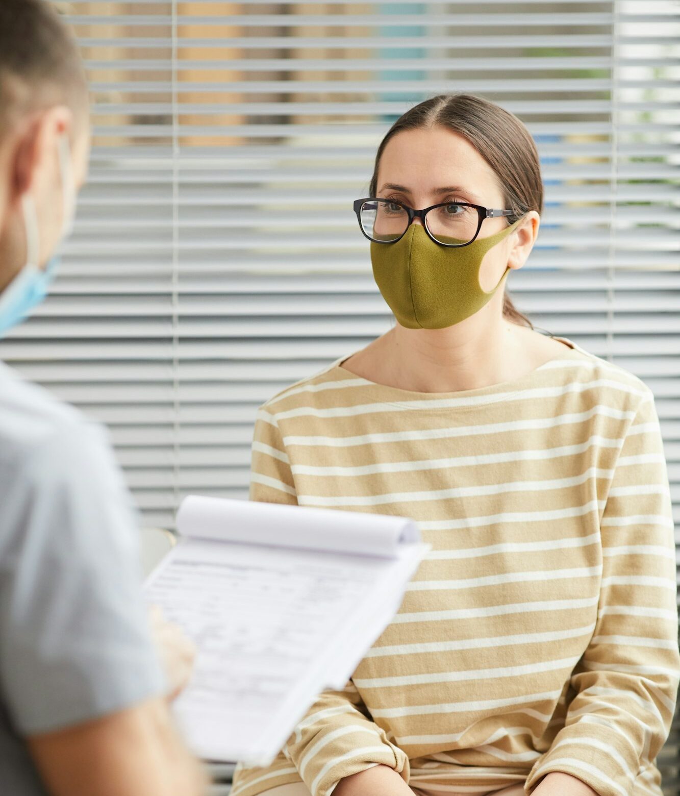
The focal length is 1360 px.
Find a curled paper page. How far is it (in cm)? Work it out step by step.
Pixel: (294, 526)
Edge pixels: (179, 517), (418, 538)
Apparent span = √((418 - 179)² + (538 - 517)²) = 240 px
Physical span ≈ 19.7 cm
Distance from the camera = focal length · physical span / apparent span = 1360 · 19.7 / 240 = 111.6 cm
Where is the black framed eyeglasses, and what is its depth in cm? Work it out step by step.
Pixel: (431, 218)
Edge pixels: (357, 218), (511, 215)
Apparent span = √((511 - 357)² + (218 - 215)²) = 154 px
Physical span ≈ 16.2 cm
Distance from the camera = focal length · physical span / apparent span = 1360 · 16.2 / 154 = 143.1 cm
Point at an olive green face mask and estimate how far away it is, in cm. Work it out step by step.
Pixel: (433, 278)
Edge pixels: (376, 281), (508, 270)
Apparent span = √((508 - 376)² + (281 - 270)²) = 132 px
Physical span ≈ 13.9 cm
Distance from the camera = focal length · physical span / apparent span = 1360 · 13.9 / 132 = 143.2 cm
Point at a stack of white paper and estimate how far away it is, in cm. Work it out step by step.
Pixel: (275, 611)
Edge pixels: (186, 736), (351, 513)
Apparent span = √((351 - 186)² + (736 - 513)²) = 277 px
Physical span ≈ 21.4 cm
Distance from the camera = focal length · physical span / apparent span = 1360 · 21.4 / 277 = 105.1 cm
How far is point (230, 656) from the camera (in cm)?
101.7
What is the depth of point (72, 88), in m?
0.916
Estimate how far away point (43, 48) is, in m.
0.899
